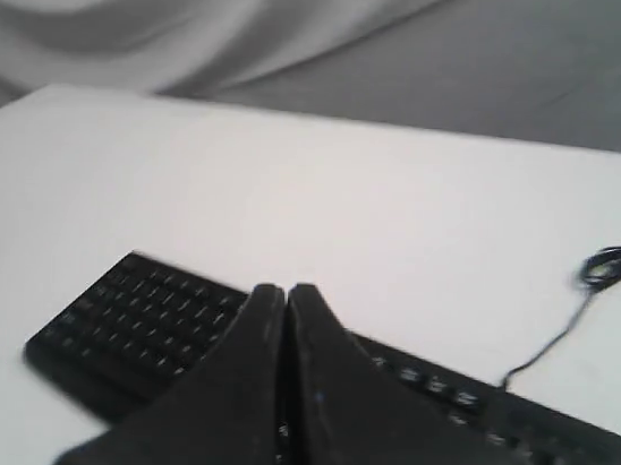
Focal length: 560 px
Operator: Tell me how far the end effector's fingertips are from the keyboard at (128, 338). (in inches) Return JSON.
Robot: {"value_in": 14.4}
